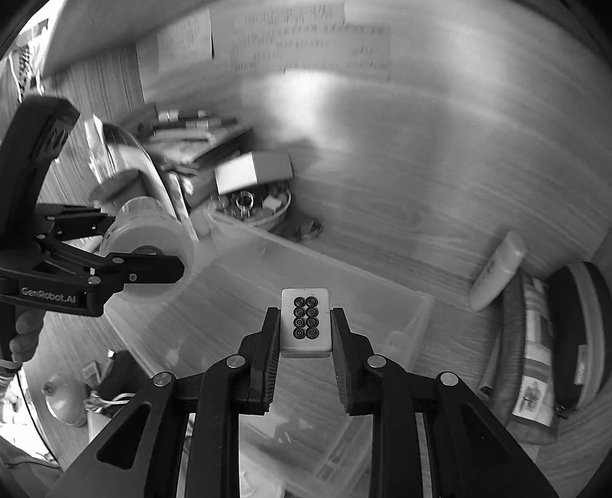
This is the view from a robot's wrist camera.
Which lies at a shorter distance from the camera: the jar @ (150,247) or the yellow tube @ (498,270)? The jar.
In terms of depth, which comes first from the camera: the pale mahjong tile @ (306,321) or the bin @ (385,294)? The pale mahjong tile.
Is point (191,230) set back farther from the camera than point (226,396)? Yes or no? Yes.
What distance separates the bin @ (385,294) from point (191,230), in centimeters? 27.1 cm.
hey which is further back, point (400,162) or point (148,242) Point (400,162).
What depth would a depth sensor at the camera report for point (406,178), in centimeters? 24.3 cm.
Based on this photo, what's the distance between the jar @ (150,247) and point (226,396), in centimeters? 11.2 cm.
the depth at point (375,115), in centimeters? 21.7 cm.
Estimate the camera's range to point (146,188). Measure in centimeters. 28.8 cm.
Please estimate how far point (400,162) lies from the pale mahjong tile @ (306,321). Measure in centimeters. 20.5 cm.
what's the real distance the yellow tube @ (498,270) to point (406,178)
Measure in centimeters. 14.2 cm.
